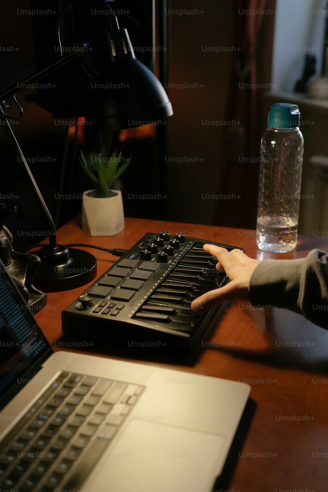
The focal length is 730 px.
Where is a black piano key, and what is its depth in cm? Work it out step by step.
Position in the image: (153, 317)
Endpoints: (134, 315), (171, 319)
Apparent span = √((171 − 134)² + (319 − 315)²) = 37 px
Actual span ≈ 4.9 cm
Depth = focal length × actual span ÷ apparent span = 730 × 4.9 ÷ 37 = 96.7 cm
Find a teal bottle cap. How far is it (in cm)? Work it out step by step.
Position in the image: (283, 116)
Endpoints: (268, 117), (300, 115)
Apparent span = √((300 − 268)² + (117 − 115)²) = 32 px
Actual span ≈ 5.2 cm
Depth = focal length × actual span ÷ apparent span = 730 × 5.2 ÷ 32 = 118.6 cm
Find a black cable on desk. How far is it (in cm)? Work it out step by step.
Position in the image: (96, 247)
Endpoints: (26, 248), (126, 250)
Apparent span = √((126 − 26)² + (250 − 248)²) = 100 px
Actual span ≈ 16.4 cm
Depth = focal length × actual span ÷ apparent span = 730 × 16.4 ÷ 100 = 119.7 cm
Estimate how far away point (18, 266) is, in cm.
103.8
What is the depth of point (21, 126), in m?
1.226
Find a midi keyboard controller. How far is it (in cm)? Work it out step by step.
Position in the image: (149, 297)
Endpoints: (65, 333), (242, 249)
Apparent span = √((242 − 65)² + (333 − 249)²) = 196 px
Actual span ≈ 26.8 cm
Depth = focal length × actual span ÷ apparent span = 730 × 26.8 ÷ 196 = 99.8 cm
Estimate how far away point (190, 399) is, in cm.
86.0
